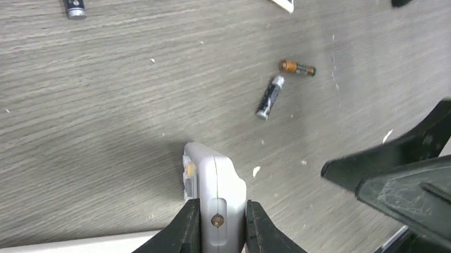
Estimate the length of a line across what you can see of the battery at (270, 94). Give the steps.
True span ≈ 4.4 cm
Endpoints: (260, 118), (280, 75)
Span in the image = √((280 − 260)² + (118 − 75)²) = 47 px
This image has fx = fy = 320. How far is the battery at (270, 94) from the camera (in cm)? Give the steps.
Distance = focal length × true span ÷ span in the image = 320 × 4.4 ÷ 47 = 30.0 cm
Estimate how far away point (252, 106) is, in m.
0.281
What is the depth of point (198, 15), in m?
0.240
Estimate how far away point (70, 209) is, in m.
0.204
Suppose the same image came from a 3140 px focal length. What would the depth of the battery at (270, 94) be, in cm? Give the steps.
Distance = focal length × true span ÷ span in the image = 3140 × 4.4 ÷ 47 = 294.0 cm
